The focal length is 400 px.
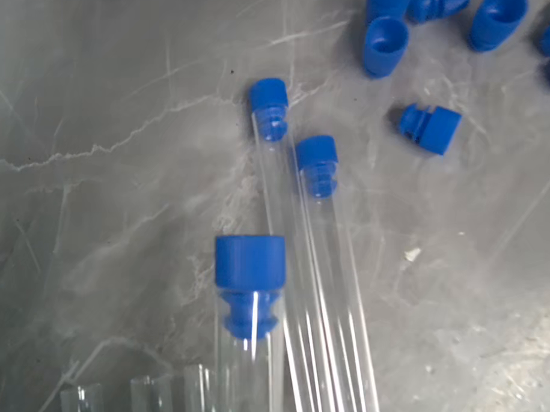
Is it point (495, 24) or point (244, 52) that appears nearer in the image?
point (495, 24)

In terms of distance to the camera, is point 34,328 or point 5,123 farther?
point 5,123

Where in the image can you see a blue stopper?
(250, 259)

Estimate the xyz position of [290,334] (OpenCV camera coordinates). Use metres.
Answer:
(0.006, 0.048, 0.157)

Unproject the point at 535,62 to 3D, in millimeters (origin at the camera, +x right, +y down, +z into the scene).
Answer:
(103, -53, 170)

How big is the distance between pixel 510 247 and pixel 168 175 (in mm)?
140

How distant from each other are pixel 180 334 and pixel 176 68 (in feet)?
0.359

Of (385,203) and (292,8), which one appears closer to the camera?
(385,203)

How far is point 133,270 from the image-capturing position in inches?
6.61

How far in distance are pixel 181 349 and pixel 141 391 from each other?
23 mm

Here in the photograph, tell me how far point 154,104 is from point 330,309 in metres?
0.112

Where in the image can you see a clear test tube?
[247, 384]

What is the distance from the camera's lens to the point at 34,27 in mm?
196

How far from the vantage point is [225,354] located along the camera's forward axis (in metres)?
0.158

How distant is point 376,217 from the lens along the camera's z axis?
163mm

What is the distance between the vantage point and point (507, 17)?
16.2cm

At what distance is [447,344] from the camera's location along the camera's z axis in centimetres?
15.1

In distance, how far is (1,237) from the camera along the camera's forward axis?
17.6cm

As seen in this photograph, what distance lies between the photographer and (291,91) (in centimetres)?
17.8
